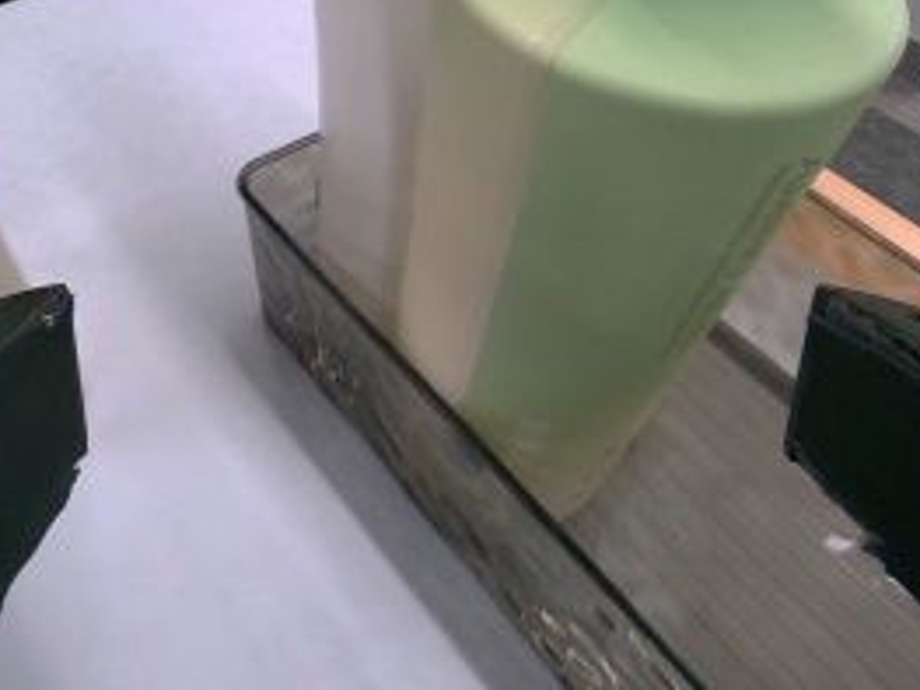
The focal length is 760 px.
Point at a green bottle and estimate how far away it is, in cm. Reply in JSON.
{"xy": [669, 40], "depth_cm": 11.1}
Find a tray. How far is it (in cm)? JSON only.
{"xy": [704, 583], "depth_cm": 24.6}
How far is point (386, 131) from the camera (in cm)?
20.4
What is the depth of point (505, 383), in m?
0.18
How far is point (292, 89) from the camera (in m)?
0.39
